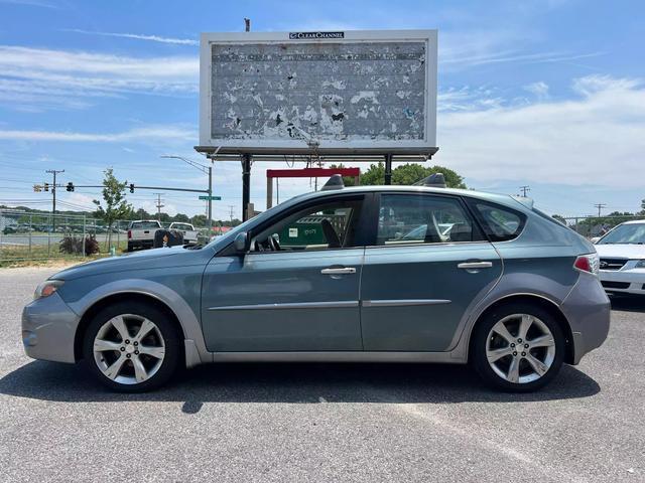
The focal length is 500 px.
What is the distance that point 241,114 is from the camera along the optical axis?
1833 cm

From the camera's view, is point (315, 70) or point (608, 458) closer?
point (608, 458)

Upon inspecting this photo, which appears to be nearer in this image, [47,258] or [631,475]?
[631,475]

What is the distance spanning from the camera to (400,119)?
18.1 metres

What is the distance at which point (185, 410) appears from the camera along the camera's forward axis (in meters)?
3.75

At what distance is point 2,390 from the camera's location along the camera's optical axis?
4148 millimetres

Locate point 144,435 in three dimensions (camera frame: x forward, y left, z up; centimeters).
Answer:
(333, 118, -129)

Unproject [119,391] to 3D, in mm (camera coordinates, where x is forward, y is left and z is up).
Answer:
(4066, 1647, -1222)

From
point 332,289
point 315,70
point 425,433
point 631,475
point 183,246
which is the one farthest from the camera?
point 315,70

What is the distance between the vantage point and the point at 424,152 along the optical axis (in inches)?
732

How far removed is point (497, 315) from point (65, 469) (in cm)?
323

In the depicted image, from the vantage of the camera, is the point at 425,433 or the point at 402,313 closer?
the point at 425,433

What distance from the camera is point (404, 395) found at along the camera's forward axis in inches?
161

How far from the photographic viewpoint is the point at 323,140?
18.5m

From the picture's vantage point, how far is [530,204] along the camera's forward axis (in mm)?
4555

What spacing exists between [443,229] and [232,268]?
182 centimetres

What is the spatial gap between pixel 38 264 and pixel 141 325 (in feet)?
57.8

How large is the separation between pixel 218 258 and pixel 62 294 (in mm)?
1303

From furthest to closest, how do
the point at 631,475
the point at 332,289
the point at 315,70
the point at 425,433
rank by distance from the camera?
the point at 315,70 > the point at 332,289 > the point at 425,433 > the point at 631,475

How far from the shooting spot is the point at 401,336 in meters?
4.08

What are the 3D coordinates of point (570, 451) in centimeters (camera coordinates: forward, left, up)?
(316, -156, -132)

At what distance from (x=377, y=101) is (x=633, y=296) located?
1125 cm

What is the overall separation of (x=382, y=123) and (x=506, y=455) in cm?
1616
